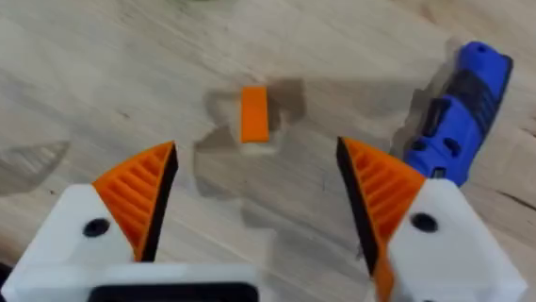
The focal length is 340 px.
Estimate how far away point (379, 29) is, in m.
0.318
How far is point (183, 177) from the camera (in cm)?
33.6
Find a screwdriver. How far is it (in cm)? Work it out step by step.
Pixel: (460, 117)
Edges: (434, 98), (490, 128)
Size in pixels = √((490 − 434)² + (128 − 98)²) = 64 px
Actual size ≈ 5.2 cm
Distance from the camera = focal length × actual size ÷ size in pixels = 340 × 5.2 ÷ 64 = 27.6 cm
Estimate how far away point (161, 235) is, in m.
0.343
